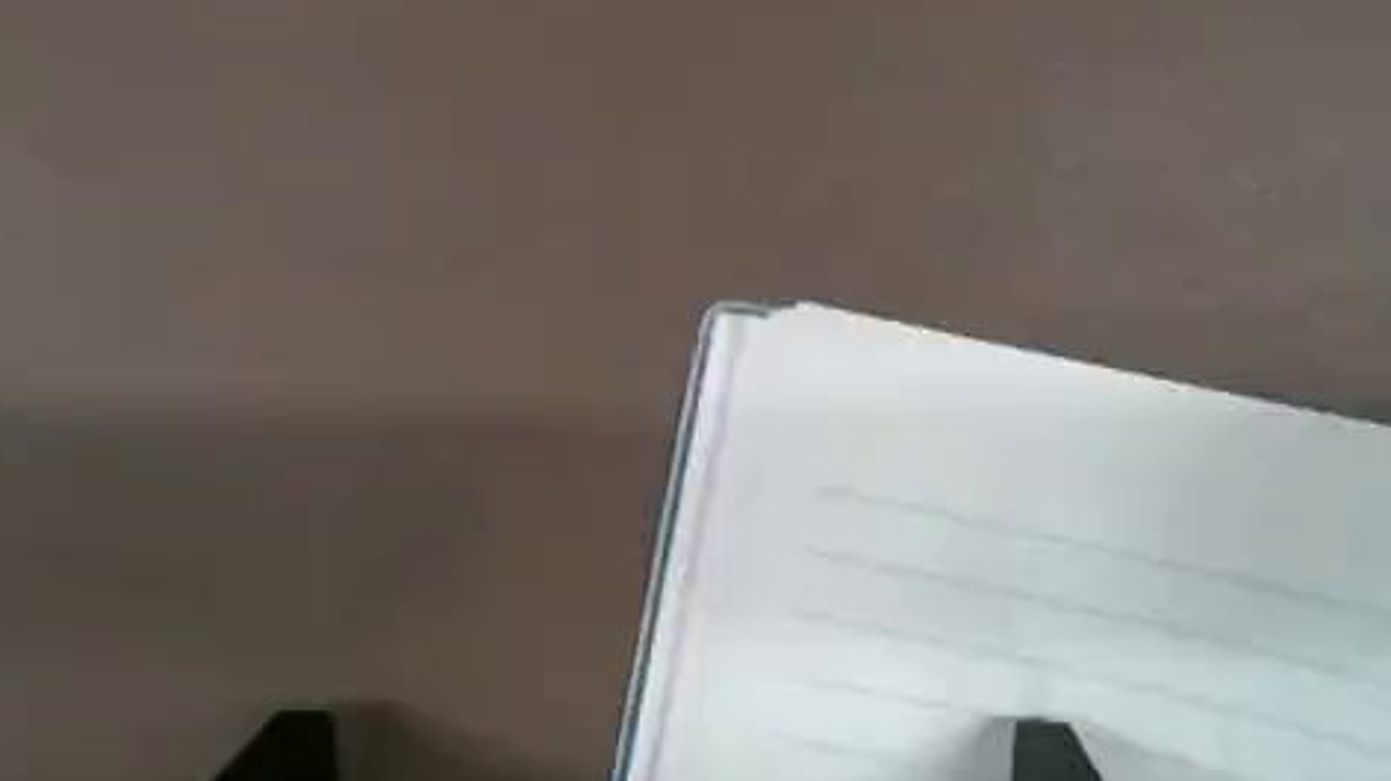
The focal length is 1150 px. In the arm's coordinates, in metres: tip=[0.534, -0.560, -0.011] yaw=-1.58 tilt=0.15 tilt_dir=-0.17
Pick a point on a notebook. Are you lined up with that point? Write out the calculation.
Notebook: at (1118, 641)
Spot straight below the gripper: (678, 731)
Offset right in the picture ≈ 0.055 m
Offset up in the picture ≈ 0.016 m
Picture right, in the arm's axes = (cos(yaw), sin(yaw)) = (cos(-1.58), sin(-1.58)) = (-0.009, -1.000)
Picture up, in the arm's axes = (-sin(yaw), cos(yaw)) = (1.000, -0.009)
Move = offset right × picture right + offset up × picture up = 0.055 × (-0.009, -1.000) + 0.016 × (1.000, -0.009) = (0.016, -0.055) m
Target = tip + move = (0.534, -0.560) + (0.016, -0.055) = (0.550, -0.615) m
Length of the move = √(0.016² + (-0.055)²) = 0.057 m
Lined up (within 0.02 m)? 0.057 ≥ 0.02, so no
